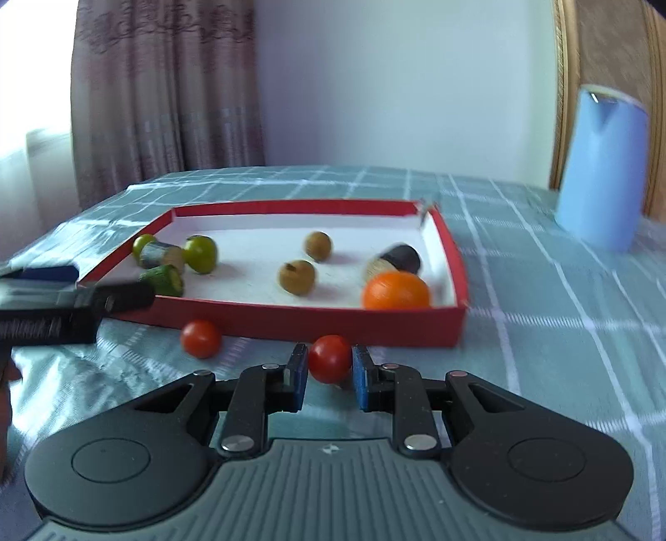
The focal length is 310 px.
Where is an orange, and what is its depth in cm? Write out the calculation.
Location: (391, 290)
Opposite edges: (363, 290), (429, 290)
Size in pixels = 429 − 363 = 66 px
Physical size ≈ 4.3 cm
Depth = focal length × physical size ÷ size in pixels = 310 × 4.3 ÷ 66 = 20.2 cm
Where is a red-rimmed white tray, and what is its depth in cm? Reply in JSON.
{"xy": [255, 235], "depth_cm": 34.6}
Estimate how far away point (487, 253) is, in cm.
30.0
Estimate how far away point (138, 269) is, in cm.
29.2
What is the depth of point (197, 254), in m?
0.27
